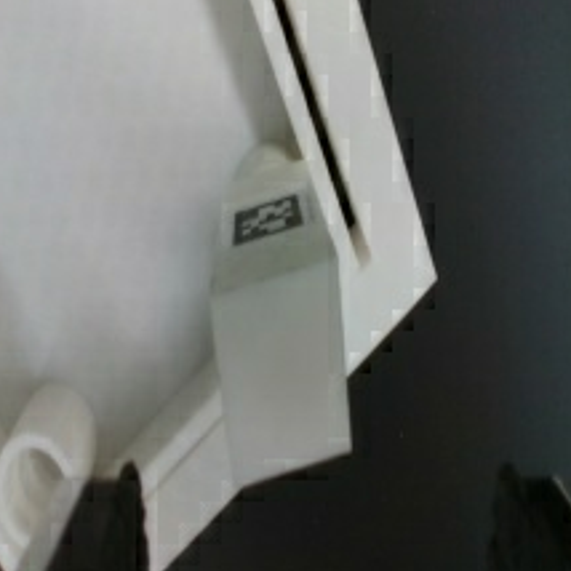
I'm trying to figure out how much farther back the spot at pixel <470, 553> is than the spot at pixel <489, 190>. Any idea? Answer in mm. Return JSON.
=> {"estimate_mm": 39}
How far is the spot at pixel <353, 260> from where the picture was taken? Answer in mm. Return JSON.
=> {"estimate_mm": 165}
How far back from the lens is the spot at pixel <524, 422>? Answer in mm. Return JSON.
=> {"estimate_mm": 219}
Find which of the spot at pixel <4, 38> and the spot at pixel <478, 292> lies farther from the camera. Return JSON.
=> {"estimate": "spot at pixel <478, 292>"}
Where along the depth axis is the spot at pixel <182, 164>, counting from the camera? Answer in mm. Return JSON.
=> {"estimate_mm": 177}
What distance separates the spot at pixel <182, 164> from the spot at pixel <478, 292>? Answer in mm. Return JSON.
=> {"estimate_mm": 142}
